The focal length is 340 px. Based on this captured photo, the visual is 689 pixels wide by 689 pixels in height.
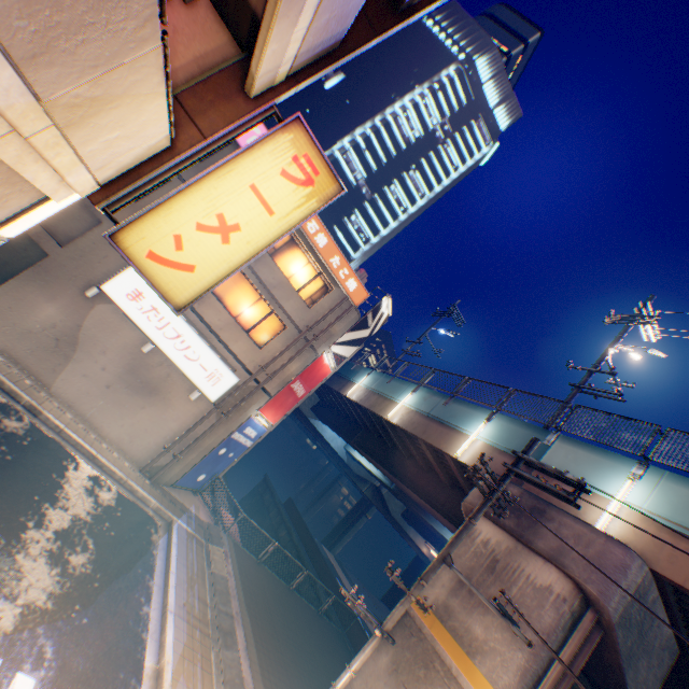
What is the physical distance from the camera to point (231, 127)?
5.06 meters

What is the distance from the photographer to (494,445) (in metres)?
12.7

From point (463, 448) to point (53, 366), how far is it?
51.3 feet

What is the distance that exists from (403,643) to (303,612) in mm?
10001

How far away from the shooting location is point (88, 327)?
12.9 metres

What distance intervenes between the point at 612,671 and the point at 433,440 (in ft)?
26.0

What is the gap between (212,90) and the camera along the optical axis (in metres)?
4.90

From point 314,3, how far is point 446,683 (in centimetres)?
1224

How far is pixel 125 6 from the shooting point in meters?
2.35

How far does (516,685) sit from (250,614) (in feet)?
29.6

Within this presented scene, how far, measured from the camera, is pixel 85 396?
13.1 metres

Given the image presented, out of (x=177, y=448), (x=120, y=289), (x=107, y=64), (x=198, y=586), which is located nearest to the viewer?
(x=107, y=64)

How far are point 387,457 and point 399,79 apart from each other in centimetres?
5144

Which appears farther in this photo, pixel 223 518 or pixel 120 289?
pixel 223 518

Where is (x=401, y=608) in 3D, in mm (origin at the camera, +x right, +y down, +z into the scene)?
(1261, 5898, 7688)

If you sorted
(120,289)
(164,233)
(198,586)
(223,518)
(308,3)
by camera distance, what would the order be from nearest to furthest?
1. (308,3)
2. (164,233)
3. (198,586)
4. (120,289)
5. (223,518)

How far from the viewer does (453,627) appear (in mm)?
8336

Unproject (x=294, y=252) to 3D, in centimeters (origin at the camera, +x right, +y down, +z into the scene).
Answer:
(-239, -440, 1647)

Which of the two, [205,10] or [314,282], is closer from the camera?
[205,10]

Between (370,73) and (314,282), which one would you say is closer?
(314,282)

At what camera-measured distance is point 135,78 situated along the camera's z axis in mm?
3037

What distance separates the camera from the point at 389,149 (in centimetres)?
4812

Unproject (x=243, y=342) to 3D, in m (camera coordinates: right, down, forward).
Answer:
(-4.49, -0.07, 15.35)
